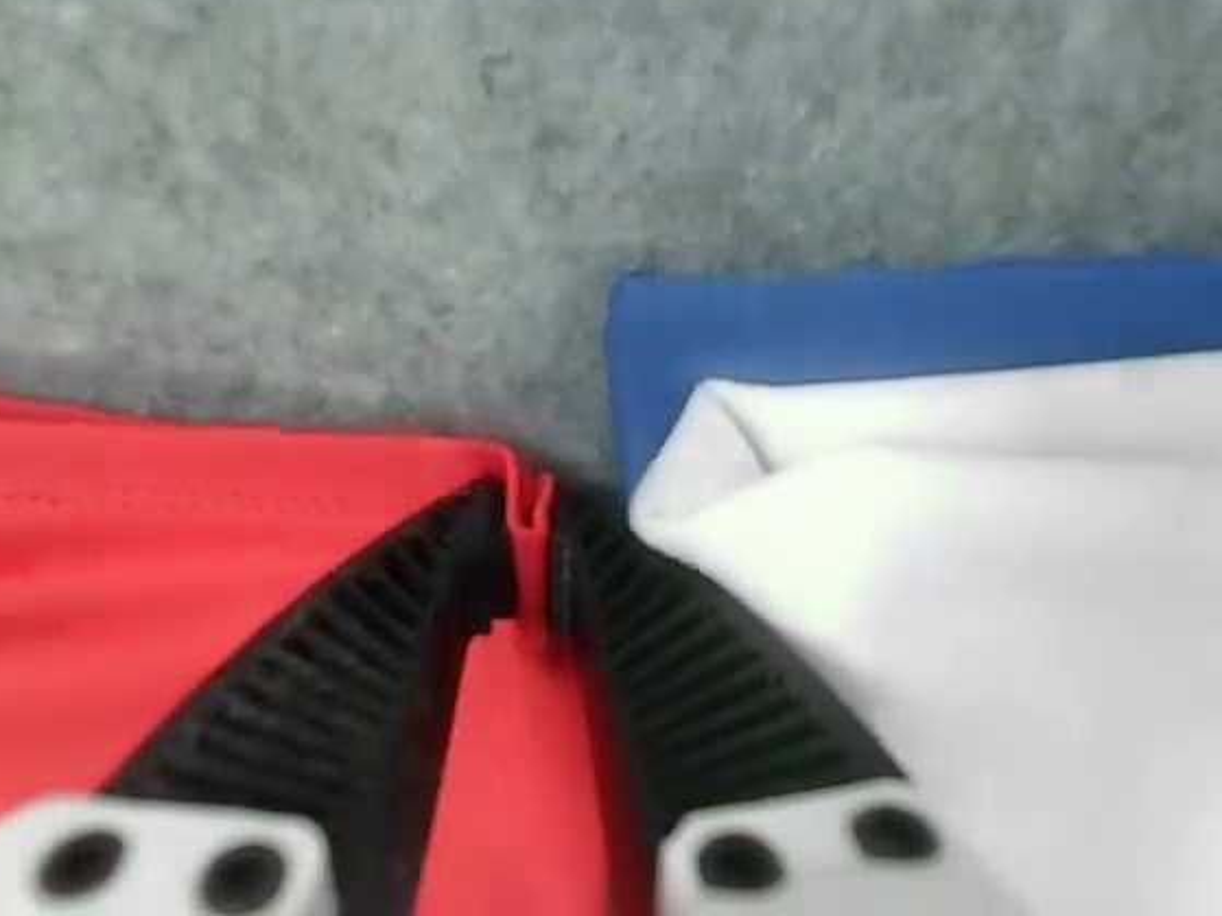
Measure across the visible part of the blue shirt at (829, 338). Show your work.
Actual size ≈ 6.2 cm
Edges: (607, 388), (1207, 256)
Apparent size = √((1207 - 607)² + (388 - 256)²) = 614 px
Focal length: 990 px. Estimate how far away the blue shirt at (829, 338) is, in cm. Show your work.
Distance from the camera = focal length · actual size / apparent size = 990 · 6.2 / 614 = 10.0 cm
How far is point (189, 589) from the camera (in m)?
0.121
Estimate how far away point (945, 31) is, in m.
0.103
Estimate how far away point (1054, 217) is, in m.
0.109
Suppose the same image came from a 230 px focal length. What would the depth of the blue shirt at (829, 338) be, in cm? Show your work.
Distance from the camera = focal length · actual size / apparent size = 230 · 6.2 / 614 = 2.3 cm
